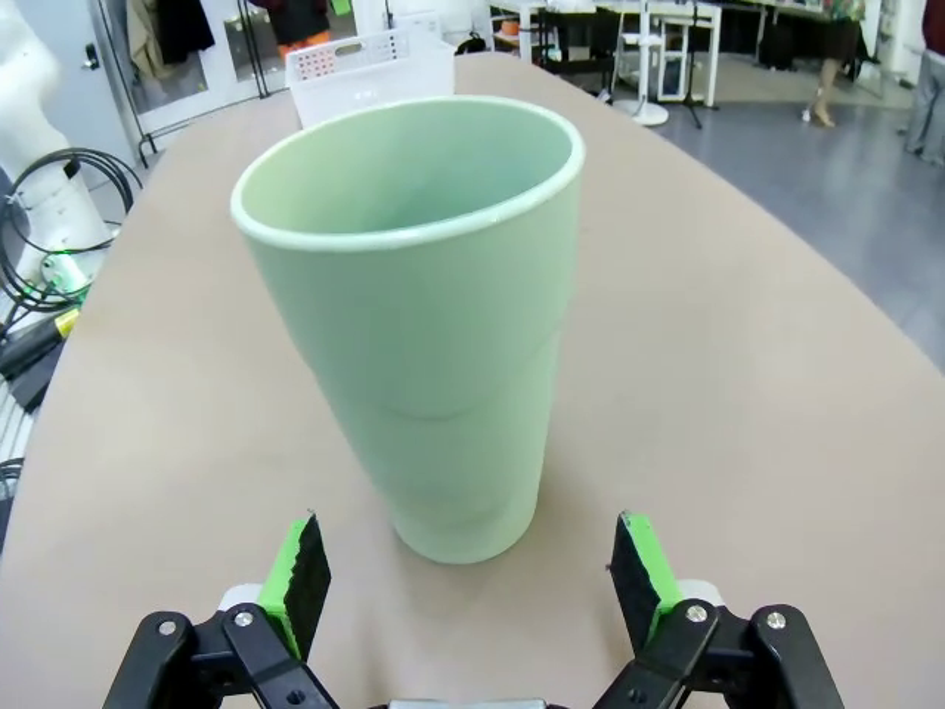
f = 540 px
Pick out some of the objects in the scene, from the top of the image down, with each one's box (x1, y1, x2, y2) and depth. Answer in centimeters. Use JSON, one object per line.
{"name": "beige jacket", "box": [127, 0, 176, 78], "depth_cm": 261.1}
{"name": "black jacket", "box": [157, 0, 214, 64], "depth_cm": 271.3}
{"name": "white plastic basket", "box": [286, 30, 455, 127], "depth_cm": 54.9}
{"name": "light green plastic cup", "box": [230, 96, 585, 563], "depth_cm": 9.8}

